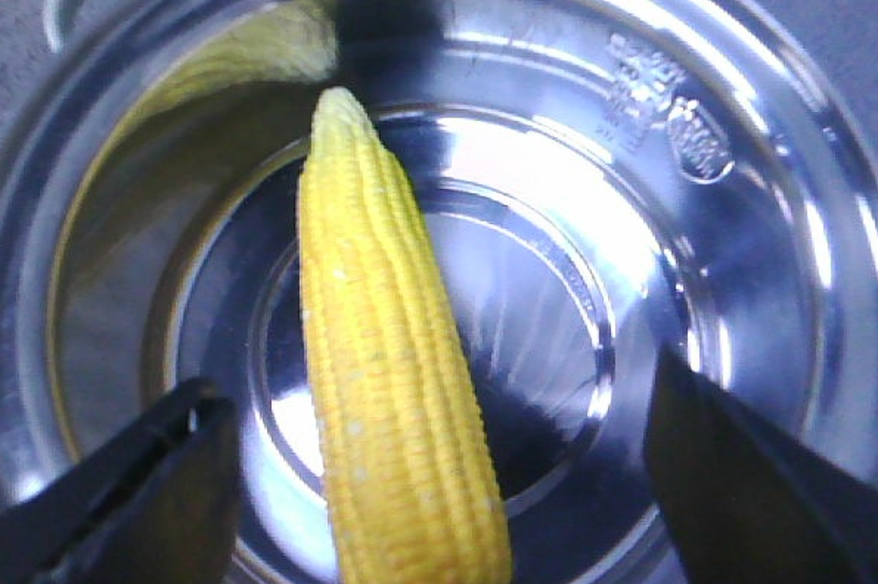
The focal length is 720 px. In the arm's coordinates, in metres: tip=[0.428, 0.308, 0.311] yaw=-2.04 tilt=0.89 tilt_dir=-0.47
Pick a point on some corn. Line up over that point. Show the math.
Corn: pixel (409, 482)
Spot straight below the gripper: (443, 519)
Gap right in the picture: about -0.009 m
Gap up in the picture: about 0.009 m
Picture right, in the arm's axes = (cos(yaw), sin(yaw)) = (cos(-2.04), sin(-2.04)) = (-0.452, -0.892)
Picture up, in the arm's axes = (-sin(yaw), cos(yaw)) = (0.892, -0.452)
Move = gap right * picture right + gap up * picture up = -0.009 * (-0.452, -0.892) + 0.009 * (0.892, -0.452) = (0.012, 0.004) m
New position = tip + move = (0.428, 0.308) + (0.012, 0.004) = (0.440, 0.312) m
Length of the move = sqrt(0.012^2 + 0.004^2) = 0.013 m
Lined up already (within 0.02 m)? 0.013 < 0.02, so yes
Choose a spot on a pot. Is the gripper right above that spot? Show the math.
Pot: pixel (642, 176)
Spot straight below the gripper: (443, 519)
Gap right in the picture: about 0.074 m
Gap up in the picture: about 0.115 m
Picture right, in the arm's axes = (cos(yaw), sin(yaw)) = (cos(-2.04), sin(-2.04)) = (-0.452, -0.892)
Picture up, in the arm's axes = (-sin(yaw), cos(yaw)) = (0.892, -0.452)
Move = gap right * picture right + gap up * picture up = 0.074 * (-0.452, -0.892) + 0.115 * (0.892, -0.452) = (0.069, -0.118) m
New position = tip + move = (0.428, 0.308) + (0.069, -0.118) = (0.497, 0.190) m
Length of the move = sqrt(0.069^2 + (-0.118)^2) = 0.137 m
Lined up (within 0.02 m)? 0.137 >= 0.02, so no
